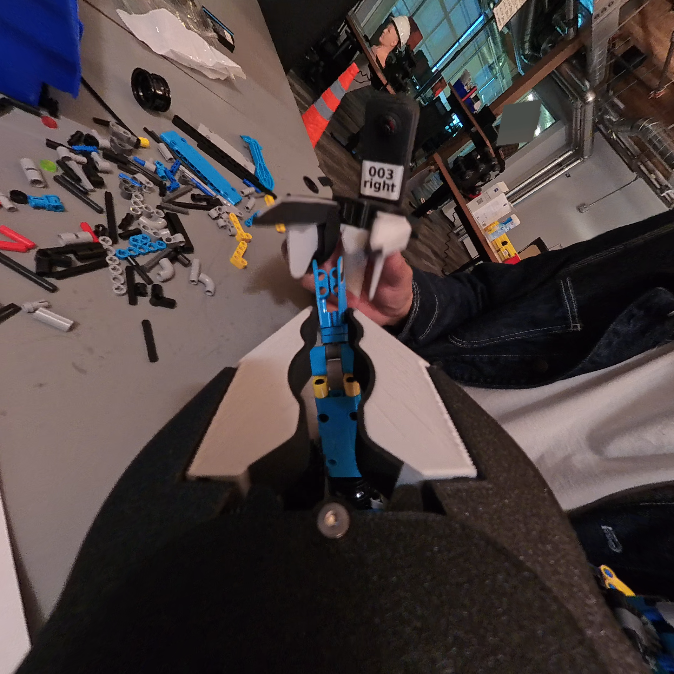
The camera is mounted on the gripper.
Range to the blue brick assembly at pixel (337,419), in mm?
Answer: 149 millimeters
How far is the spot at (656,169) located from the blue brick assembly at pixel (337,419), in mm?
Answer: 6155 millimeters
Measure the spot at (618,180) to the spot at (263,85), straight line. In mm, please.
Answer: 6425 millimeters
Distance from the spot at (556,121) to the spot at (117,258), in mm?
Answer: 7195 millimeters
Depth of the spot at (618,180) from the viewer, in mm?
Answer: 4505 millimeters
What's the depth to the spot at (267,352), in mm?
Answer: 101 millimeters
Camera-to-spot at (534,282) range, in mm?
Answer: 396 millimeters
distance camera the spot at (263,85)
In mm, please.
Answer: 531 millimeters
